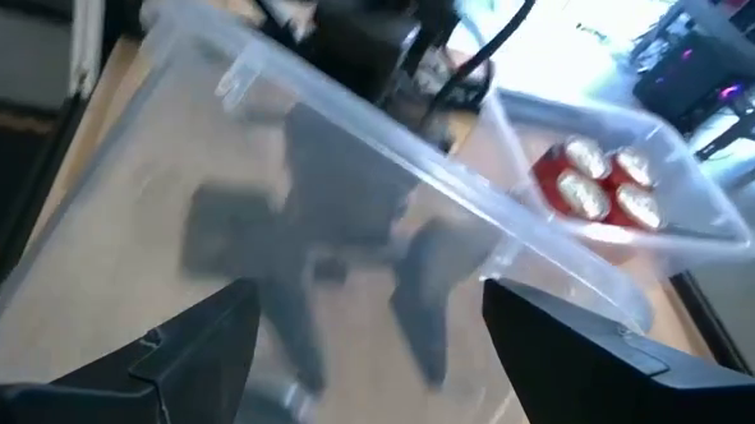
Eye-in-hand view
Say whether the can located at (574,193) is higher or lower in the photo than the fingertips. higher
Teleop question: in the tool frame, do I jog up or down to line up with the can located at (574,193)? down
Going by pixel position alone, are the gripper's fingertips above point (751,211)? no
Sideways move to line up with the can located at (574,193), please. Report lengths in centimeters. right 17.1
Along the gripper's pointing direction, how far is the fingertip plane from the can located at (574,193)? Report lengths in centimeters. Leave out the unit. 22.0
